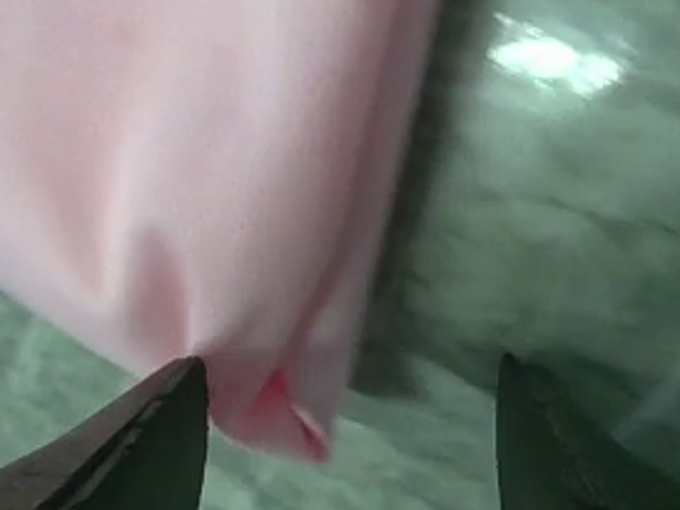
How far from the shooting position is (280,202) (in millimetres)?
135

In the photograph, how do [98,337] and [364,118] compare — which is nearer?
[364,118]

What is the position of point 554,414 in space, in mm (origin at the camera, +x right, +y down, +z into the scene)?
(25, 19, 115)

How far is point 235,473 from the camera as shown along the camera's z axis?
0.203m

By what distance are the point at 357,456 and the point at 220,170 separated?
0.216 ft

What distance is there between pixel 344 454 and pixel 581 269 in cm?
6.5

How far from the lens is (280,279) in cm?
14.0

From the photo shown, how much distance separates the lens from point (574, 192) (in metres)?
0.131

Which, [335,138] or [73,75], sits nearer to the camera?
[335,138]

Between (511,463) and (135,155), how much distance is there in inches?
2.75

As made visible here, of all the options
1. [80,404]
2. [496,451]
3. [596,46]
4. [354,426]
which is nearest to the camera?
[596,46]

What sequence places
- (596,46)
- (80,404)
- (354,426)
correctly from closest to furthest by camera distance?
(596,46) → (354,426) → (80,404)

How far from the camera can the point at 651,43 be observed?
117mm

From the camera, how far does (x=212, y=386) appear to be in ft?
0.505

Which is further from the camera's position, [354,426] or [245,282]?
[354,426]

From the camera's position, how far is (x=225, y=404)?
0.511 feet

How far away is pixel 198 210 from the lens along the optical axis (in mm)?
141

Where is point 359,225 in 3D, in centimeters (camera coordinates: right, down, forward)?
(0.3, -0.4, 14.2)

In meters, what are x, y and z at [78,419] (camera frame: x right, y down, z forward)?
(-0.061, 0.039, 0.232)

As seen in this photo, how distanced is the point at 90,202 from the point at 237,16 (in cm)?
4.2

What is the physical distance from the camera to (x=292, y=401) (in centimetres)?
15.5

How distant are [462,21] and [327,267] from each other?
1.56 inches
